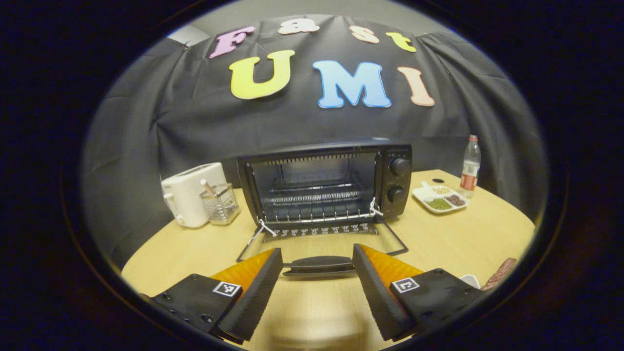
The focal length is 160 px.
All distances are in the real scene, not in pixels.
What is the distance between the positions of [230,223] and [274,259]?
38.2 centimetres

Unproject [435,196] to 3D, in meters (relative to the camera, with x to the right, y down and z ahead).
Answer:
(0.401, 0.067, 0.388)

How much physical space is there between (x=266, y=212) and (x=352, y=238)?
0.722ft

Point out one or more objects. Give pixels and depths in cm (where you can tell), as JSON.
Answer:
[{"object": "door handle", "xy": [320, 264], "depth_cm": 23.2}, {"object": "oven", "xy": [324, 187]}]

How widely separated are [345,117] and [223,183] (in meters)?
0.612

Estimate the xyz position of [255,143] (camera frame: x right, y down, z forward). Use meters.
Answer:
(-0.267, -0.183, 0.677)

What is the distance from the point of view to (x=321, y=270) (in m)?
0.226

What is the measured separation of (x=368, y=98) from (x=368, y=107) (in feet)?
0.178

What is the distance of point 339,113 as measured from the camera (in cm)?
64.7

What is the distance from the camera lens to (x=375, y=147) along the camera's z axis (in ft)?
0.925

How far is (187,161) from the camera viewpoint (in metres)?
0.660

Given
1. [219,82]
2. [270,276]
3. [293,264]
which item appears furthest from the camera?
[219,82]

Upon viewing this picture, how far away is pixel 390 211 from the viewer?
13.12 inches

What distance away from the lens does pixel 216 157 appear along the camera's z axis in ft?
2.216

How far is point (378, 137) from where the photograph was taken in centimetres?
66.4

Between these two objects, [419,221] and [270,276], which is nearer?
[270,276]

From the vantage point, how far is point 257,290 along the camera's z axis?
7.0 centimetres

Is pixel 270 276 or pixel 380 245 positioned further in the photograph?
pixel 380 245
